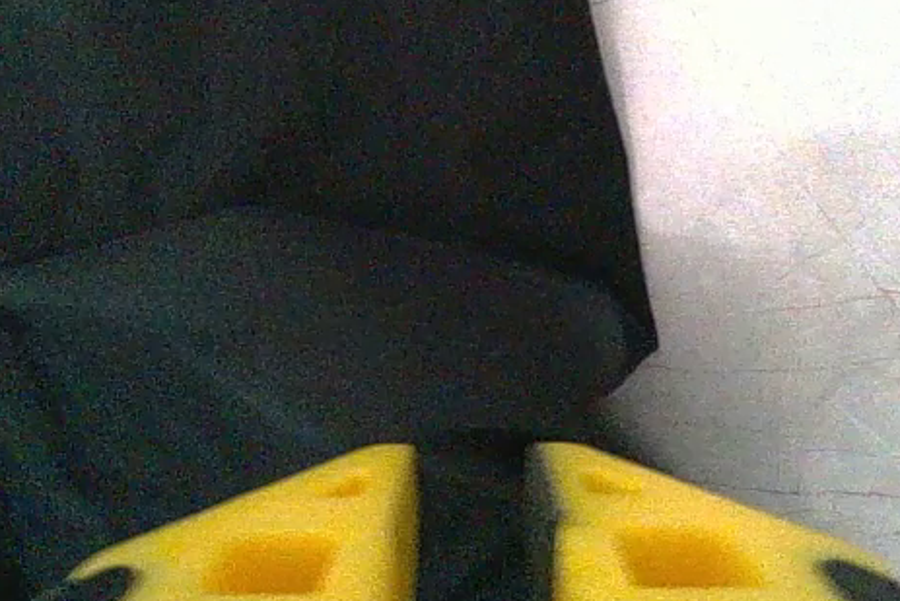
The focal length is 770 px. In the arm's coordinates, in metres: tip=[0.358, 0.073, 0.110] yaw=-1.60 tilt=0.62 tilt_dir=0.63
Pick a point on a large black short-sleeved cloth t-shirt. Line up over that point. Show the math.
Large black short-sleeved cloth t-shirt: at (240, 189)
Spot straight below the gripper: (636, 350)
Offset right in the image ~ -0.111 m
Offset up in the image ~ 0.041 m
Image right, in the arm's axes = (cos(yaw), sin(yaw)) = (cos(-1.60), sin(-1.60)) = (-0.029, -1.000)
Image up, in the arm's axes = (-sin(yaw), cos(yaw)) = (1.000, -0.029)
Move = offset right * image right + offset up * image up = -0.111 * (-0.029, -1.000) + 0.041 * (1.000, -0.029) = (0.044, 0.110) m
New position = tip + move = (0.358, 0.073) + (0.044, 0.110) = (0.402, 0.183) m
Length of the move = sqrt(0.044**2 + 0.110**2) = 0.118 m
Lined up to begin with (within 0.02 m)? 0.118 >= 0.02, so no
